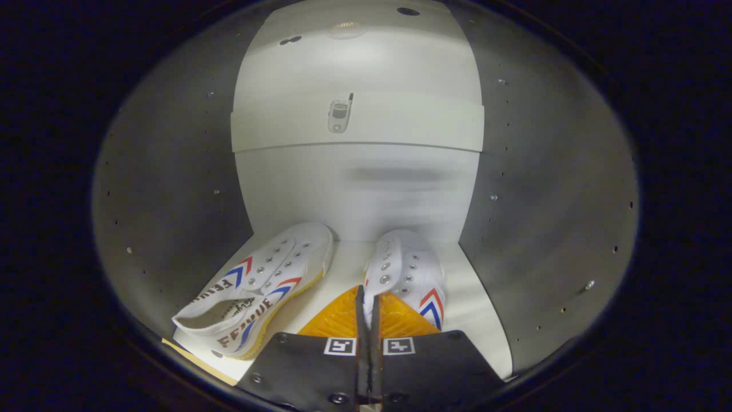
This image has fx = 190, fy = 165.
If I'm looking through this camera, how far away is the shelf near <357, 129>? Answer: 19.9 cm.
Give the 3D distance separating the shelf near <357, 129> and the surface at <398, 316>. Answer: 21.4 cm.
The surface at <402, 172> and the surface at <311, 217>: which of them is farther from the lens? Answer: The surface at <311, 217>.
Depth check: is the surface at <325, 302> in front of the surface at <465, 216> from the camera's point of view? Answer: Yes.
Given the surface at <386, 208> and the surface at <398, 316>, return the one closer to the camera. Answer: The surface at <398, 316>.
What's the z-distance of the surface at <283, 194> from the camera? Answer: 24.4 cm.
